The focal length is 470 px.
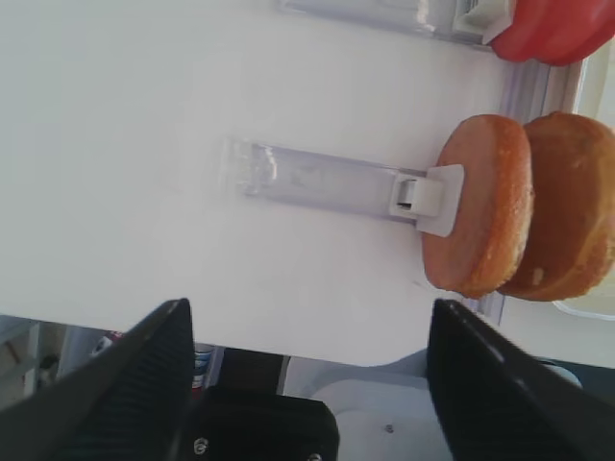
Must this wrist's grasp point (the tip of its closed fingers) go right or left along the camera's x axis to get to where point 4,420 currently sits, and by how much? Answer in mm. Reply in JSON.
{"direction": "left", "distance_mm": 44}

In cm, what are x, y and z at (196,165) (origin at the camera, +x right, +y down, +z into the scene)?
(-6.8, -2.7, 28.6)

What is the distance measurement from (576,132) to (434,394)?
0.538ft

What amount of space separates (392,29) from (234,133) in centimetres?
11.6

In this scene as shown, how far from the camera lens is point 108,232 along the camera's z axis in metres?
0.286

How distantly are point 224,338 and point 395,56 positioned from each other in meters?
0.205

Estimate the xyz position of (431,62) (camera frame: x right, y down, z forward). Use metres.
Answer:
(0.076, -0.091, 0.293)

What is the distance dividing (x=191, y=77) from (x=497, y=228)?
0.630 ft

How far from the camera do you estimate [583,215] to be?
210 millimetres

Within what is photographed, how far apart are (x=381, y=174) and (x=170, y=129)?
13.1 centimetres

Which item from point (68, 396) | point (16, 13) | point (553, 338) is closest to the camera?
point (68, 396)

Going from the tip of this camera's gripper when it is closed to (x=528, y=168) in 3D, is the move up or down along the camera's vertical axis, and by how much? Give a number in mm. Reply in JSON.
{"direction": "up", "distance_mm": 46}

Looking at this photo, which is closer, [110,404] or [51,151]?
[110,404]

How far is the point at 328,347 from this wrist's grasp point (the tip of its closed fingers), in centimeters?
18.8

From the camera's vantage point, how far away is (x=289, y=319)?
0.296m

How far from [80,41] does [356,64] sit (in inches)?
6.44

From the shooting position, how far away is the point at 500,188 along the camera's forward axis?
0.201 metres

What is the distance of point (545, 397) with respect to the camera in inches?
2.94

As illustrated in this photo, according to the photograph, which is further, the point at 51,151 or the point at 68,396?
the point at 51,151

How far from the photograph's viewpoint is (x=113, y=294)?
0.289 meters

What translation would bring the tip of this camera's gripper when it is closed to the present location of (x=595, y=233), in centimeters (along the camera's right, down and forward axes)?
(12.3, -1.8, 8.5)

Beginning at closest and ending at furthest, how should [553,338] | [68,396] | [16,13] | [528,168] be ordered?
[68,396] → [528,168] → [16,13] → [553,338]

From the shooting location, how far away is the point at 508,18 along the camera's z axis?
9.94 inches

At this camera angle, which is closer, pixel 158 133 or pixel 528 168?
pixel 528 168

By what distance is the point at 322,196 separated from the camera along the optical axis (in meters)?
0.292

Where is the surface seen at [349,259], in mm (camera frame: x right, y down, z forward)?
(25, 31, 296)

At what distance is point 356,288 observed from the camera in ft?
0.976
